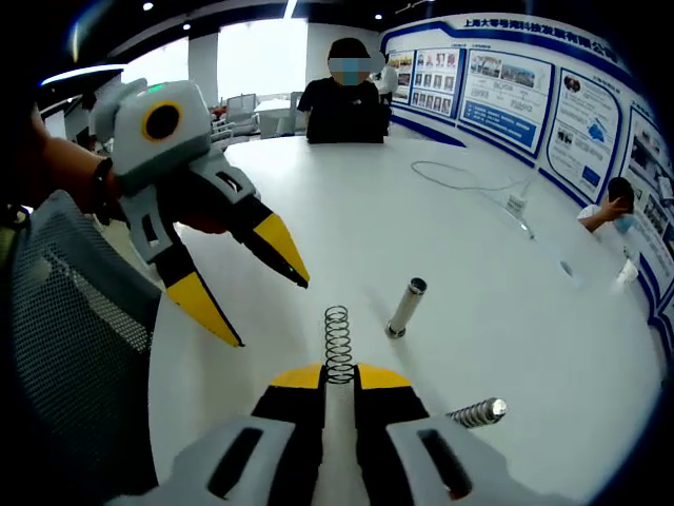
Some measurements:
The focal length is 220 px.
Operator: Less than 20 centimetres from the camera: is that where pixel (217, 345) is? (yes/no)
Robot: Yes.
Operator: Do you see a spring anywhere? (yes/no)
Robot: Yes.
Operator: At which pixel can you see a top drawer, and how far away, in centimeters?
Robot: No top drawer visible.
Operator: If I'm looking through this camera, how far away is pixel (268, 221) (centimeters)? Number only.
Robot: 12.9
